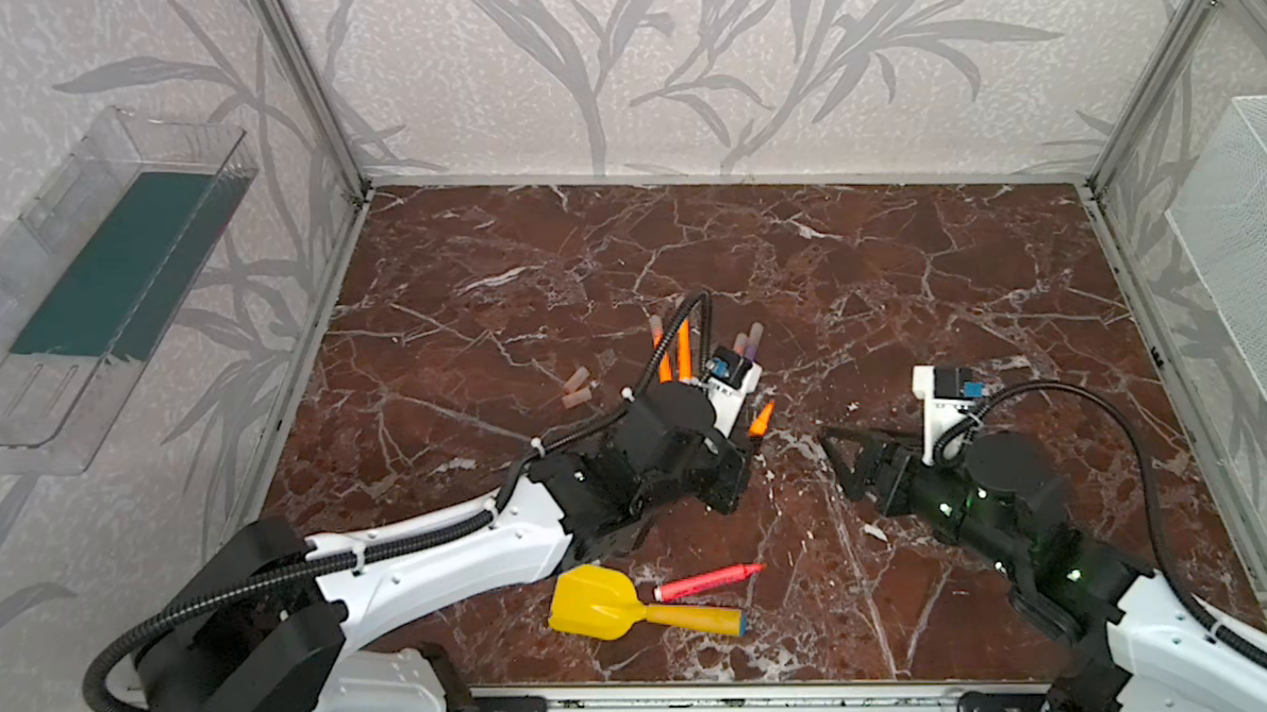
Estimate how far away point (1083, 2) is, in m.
1.049
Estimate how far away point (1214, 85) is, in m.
1.033
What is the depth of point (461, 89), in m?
1.146
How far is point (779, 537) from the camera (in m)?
0.883
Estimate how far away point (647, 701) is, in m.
0.787
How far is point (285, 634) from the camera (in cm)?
41.6
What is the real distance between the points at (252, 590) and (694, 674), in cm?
50.8
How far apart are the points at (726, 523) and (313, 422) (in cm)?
52.7
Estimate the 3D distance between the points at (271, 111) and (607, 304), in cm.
52.1
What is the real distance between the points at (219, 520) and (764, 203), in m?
0.830
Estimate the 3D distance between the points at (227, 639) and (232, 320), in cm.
61.5
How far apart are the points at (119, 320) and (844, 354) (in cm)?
78.2
